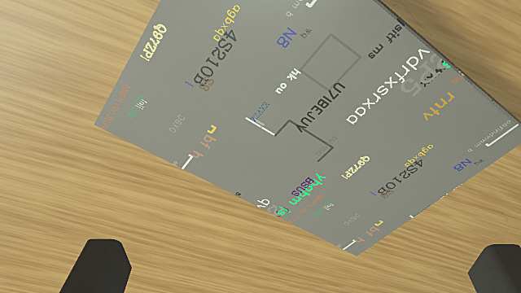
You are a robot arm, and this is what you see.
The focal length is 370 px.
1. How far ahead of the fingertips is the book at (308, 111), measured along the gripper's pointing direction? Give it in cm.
Approximately 11.3 centimeters.
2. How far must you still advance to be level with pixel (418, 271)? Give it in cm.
Close to 12.2 centimeters.
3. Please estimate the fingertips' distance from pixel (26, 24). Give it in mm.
Looks like 189 millimeters.
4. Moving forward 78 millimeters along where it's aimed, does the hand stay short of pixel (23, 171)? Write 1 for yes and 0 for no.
1
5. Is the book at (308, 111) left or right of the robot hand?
The book at (308, 111)? right.
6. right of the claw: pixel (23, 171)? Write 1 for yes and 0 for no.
0
